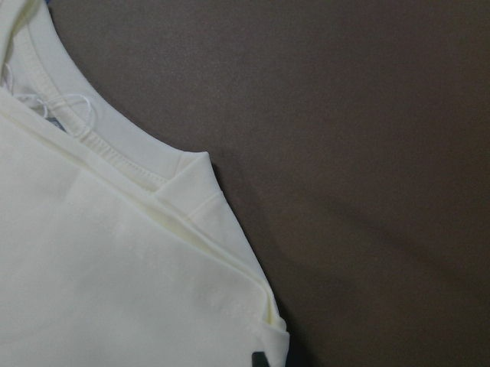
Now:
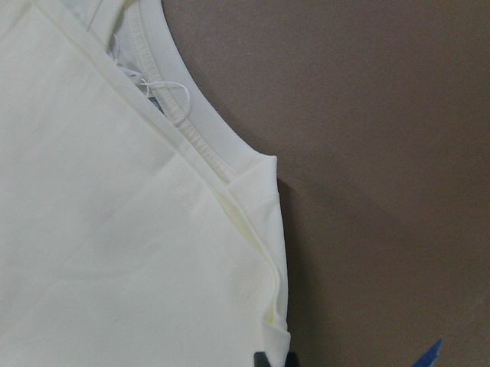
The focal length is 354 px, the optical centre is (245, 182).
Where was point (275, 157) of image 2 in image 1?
moved
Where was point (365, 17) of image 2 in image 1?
[447, 75]
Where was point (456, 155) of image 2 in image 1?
out of view
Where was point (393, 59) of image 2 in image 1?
out of view
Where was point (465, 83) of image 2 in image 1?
out of view
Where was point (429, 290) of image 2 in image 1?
out of view
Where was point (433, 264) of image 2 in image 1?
out of view
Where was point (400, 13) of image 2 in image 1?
out of view
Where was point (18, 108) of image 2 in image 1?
out of view
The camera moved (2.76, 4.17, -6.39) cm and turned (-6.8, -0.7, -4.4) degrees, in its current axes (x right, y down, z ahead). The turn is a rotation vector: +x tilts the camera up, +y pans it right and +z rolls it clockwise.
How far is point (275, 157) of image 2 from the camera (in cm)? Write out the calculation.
Match in image 1: it moved, so can't triangulate
Estimated depth ≈ 21.8 cm
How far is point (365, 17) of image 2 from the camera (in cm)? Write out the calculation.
Match in image 1: (447, 75)
Lens distortion: small
Corrected for the turn = (447, 75) rotated by (6.8, 0.7, 4.4) degrees = (471, 43)
Shift in x = 471 − 365 = 106 px
Pixels from centre = 471 − 245 = 226 px
Depth = (focal length × move right − pixels from centre × move ahead) / shift = (354 × 2.76 − 226 × (-6.39)) / 106 = (977.04 − (-1444.14)) / 106 = 2421.18 / 106 = 22.8 cm
